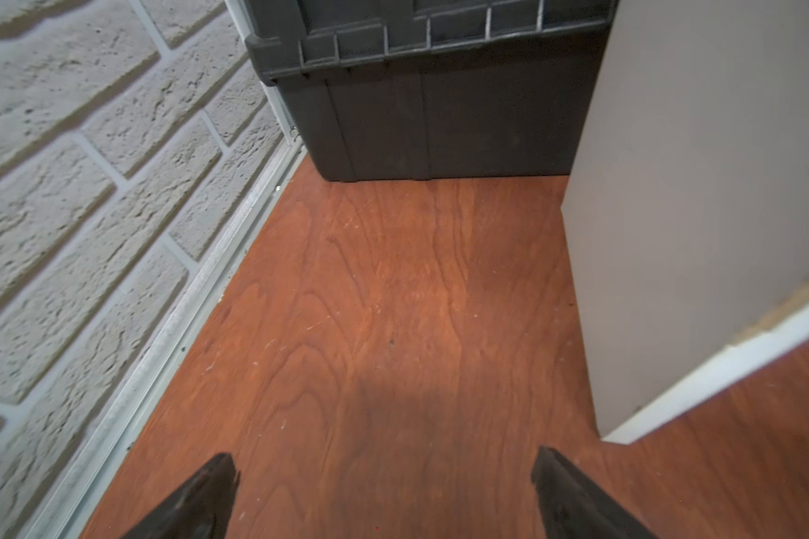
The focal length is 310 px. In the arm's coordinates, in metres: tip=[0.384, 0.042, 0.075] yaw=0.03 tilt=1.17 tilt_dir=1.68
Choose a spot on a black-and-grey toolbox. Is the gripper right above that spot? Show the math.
Black-and-grey toolbox: at (431, 95)
Spot straight below the gripper: (417, 489)
Error right in the picture ≈ 0.032 m
Error up in the picture ≈ 0.203 m
Picture right, in the arm's axes = (cos(yaw), sin(yaw)) = (cos(0.03), sin(0.03)) = (1.000, 0.030)
Picture up, in the arm's axes = (-sin(yaw), cos(yaw)) = (-0.030, 1.000)
Move = error right × picture right + error up × picture up = 0.032 × (1.000, 0.030) + 0.203 × (-0.030, 1.000) = (0.026, 0.204) m
Goal = tip + move = (0.384, 0.042) + (0.026, 0.204) = (0.410, 0.246) m
Distance to move = √(0.026² + 0.204²) = 0.206 m
Lined up (within 0.02 m)? 0.206 ≥ 0.02, so no
